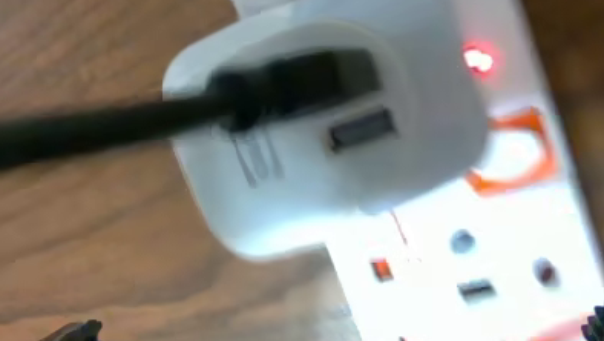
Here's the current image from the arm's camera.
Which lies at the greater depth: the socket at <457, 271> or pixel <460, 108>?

the socket at <457, 271>

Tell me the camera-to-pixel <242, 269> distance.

~17.9 centimeters

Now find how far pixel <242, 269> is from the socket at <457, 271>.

~8.2 centimeters

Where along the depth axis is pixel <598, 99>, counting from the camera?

~12.6 centimeters

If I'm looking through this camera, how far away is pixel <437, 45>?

~8.9 centimeters

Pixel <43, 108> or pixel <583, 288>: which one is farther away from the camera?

pixel <43, 108>

